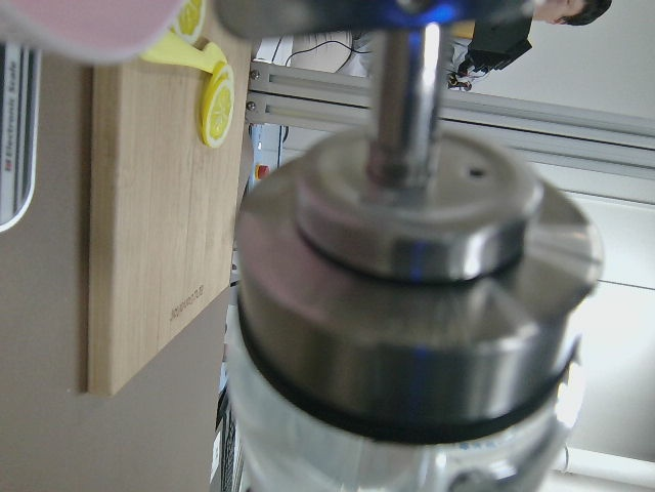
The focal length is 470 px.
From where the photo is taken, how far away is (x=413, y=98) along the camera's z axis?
0.210 metres

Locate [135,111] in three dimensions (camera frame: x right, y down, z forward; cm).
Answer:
(-11.4, -7.8, 27.8)

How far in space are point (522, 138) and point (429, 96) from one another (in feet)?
1.109

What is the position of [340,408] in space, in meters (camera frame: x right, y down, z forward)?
(0.005, 0.068, 0.196)

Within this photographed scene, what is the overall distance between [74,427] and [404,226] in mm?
247

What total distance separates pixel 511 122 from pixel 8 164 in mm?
461

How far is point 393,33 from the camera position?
191 mm

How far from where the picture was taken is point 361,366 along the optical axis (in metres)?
0.191

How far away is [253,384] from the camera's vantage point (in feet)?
0.744

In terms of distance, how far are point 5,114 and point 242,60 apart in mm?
305

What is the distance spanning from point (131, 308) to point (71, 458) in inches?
3.97

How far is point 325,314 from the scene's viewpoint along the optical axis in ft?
0.650

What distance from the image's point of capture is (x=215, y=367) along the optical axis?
0.590 metres

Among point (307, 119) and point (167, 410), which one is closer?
point (167, 410)

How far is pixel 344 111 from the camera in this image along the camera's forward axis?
520mm

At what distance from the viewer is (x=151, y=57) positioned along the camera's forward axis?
274 mm

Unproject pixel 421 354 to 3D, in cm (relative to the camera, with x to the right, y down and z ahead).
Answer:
(3.7, 4.4, 18.9)

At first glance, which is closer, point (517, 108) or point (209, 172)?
point (209, 172)

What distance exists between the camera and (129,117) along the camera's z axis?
27.3 centimetres

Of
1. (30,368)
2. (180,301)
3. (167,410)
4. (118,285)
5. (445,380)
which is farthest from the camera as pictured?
(167,410)

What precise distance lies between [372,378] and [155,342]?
0.228 m

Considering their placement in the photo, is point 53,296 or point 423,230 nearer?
point 423,230

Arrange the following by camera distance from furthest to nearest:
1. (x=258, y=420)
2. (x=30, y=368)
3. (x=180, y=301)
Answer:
1. (x=180, y=301)
2. (x=30, y=368)
3. (x=258, y=420)
